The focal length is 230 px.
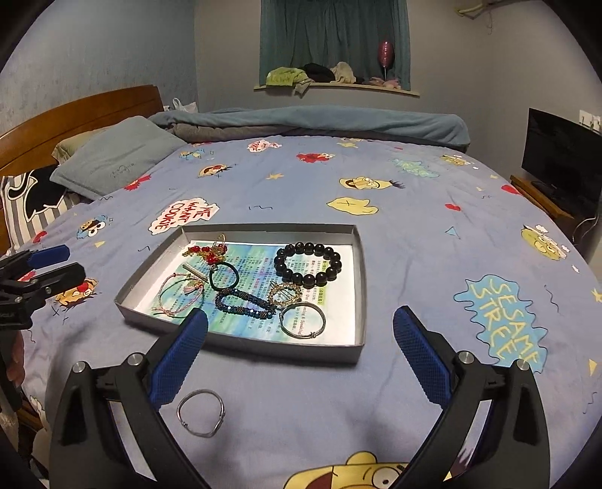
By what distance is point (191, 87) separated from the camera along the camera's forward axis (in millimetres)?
1782

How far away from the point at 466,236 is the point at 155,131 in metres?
1.42

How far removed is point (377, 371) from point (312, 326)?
0.08 meters

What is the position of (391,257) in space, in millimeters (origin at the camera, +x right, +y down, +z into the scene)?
(130, 16, 304)

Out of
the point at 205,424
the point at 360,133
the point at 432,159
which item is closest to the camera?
the point at 205,424

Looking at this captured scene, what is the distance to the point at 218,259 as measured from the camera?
333 millimetres

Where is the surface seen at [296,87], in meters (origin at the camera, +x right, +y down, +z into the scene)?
(-0.017, -1.511, 1.828)

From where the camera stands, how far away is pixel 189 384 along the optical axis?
0.17 meters

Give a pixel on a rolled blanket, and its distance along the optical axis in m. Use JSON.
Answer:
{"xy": [320, 124], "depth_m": 1.040}

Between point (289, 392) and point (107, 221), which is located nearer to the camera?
point (289, 392)

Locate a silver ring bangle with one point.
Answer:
(201, 412)

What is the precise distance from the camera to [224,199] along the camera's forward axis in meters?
0.52

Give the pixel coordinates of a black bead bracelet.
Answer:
[307, 262]

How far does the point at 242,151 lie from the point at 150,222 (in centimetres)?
54.5

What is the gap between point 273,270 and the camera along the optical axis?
1.007ft

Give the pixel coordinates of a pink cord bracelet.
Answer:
(181, 297)

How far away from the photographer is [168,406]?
155mm

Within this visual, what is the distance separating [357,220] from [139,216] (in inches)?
19.94

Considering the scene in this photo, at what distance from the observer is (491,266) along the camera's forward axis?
26.3 centimetres

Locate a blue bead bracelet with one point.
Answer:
[245, 303]

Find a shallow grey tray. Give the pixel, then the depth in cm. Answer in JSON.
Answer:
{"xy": [241, 342], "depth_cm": 18.9}

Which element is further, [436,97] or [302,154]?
[436,97]

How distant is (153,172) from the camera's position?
74.0 cm
